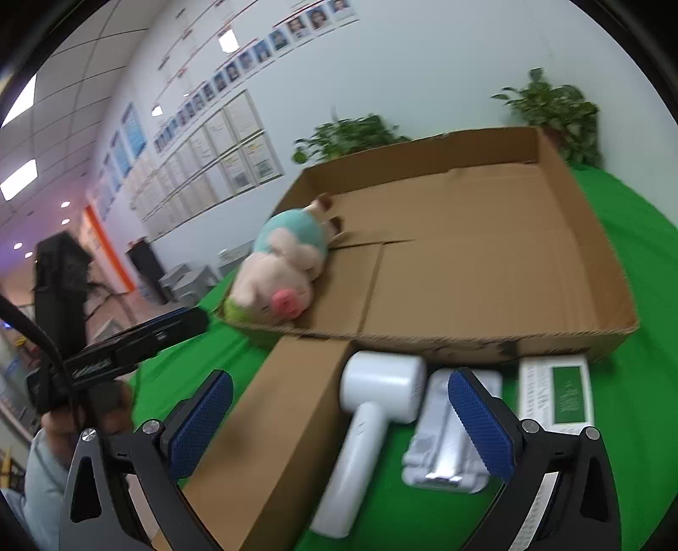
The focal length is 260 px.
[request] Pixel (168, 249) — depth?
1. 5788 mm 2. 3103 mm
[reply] 2
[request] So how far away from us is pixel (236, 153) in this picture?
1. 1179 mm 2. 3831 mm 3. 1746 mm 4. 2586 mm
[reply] 3
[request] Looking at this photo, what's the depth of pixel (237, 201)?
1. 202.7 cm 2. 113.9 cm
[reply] 1
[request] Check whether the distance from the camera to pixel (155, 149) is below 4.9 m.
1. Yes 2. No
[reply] 1
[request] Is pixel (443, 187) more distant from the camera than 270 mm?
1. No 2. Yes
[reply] 2
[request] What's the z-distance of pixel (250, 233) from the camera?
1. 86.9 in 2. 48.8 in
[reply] 1
